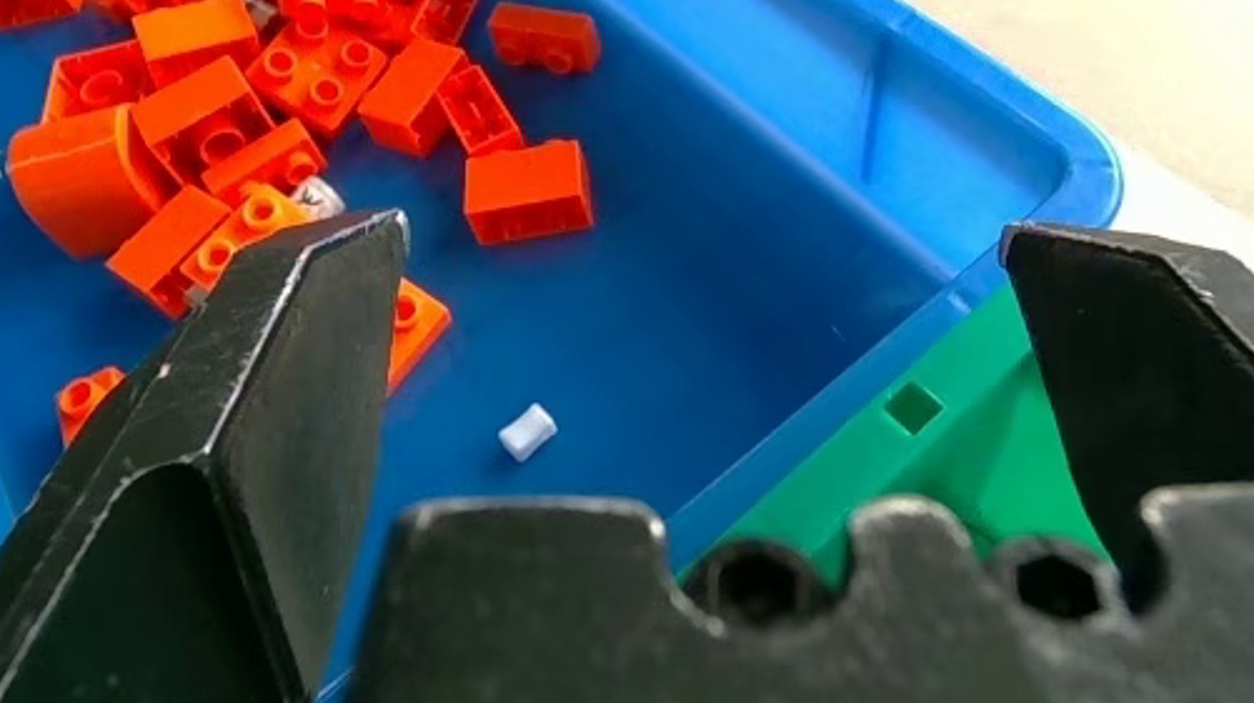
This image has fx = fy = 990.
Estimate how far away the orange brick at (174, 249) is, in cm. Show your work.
Actual span ≈ 3.0 cm
Endpoints: (141, 292), (214, 199)
Span in the image = √((214 - 141)² + (292 - 199)²) = 118 px
Depth = focal length · actual span / span in the image = 990 · 3.0 / 118 = 25.2 cm
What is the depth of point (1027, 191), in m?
0.190
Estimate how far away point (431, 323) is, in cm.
23.0
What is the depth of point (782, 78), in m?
0.238
